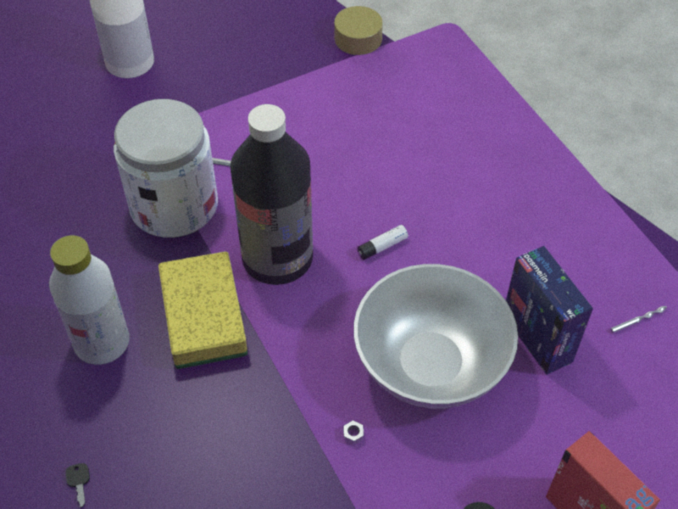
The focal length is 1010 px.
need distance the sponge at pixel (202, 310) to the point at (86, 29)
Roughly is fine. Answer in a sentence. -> The real-world distance between the sponge at pixel (202, 310) and the point at (86, 29) is approximately 44 cm.
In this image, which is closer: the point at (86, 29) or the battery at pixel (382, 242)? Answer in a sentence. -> In the depth comparison of the point at (86, 29) and the battery at pixel (382, 242), the closer one is the battery at pixel (382, 242).
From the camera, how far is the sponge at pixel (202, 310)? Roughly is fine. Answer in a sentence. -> The z-distance from the camera to the sponge at pixel (202, 310) is 91 cm.
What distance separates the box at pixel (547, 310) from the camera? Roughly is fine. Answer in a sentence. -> The box at pixel (547, 310) appears at a camera distance of 85 cm.
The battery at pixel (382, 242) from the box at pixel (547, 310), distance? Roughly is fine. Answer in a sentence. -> Measured point to point, the battery at pixel (382, 242) and the box at pixel (547, 310) are 19 cm apart.
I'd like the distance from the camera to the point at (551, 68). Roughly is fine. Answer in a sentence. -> The image puts the point at (551, 68) at a depth of 211 cm.
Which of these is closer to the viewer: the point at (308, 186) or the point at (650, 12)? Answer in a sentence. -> In this photo, of the point at (308, 186) and the point at (650, 12), the one closer to the camera is the point at (308, 186).
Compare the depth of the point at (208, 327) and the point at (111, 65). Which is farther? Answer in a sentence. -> Measured from the camera, the farther of the point at (208, 327) and the point at (111, 65) is the point at (111, 65).
